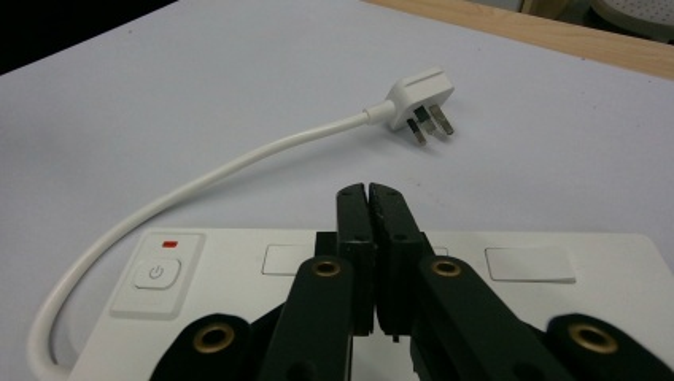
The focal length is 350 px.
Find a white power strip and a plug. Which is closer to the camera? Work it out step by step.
White power strip: at (199, 272), depth ~ 14.1 cm
Plug: at (417, 96), depth ~ 19.2 cm
Depths: 14.1 < 19.2
Closer: white power strip
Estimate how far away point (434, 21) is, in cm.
31.3
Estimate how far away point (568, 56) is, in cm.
25.5
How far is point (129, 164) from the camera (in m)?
0.23
